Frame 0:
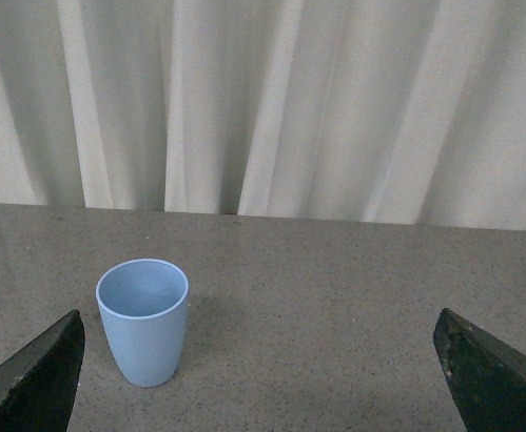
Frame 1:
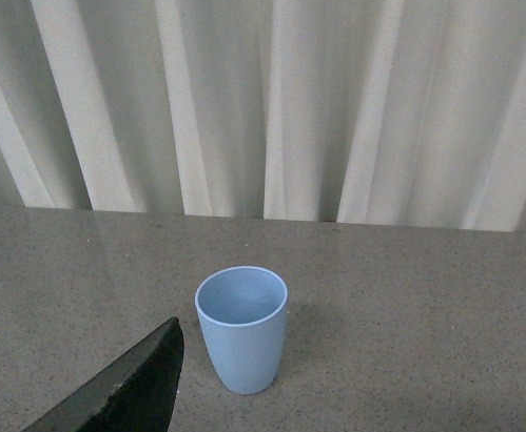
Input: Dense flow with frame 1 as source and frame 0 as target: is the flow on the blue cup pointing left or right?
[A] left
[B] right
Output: A
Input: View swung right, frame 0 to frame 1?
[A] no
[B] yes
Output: A
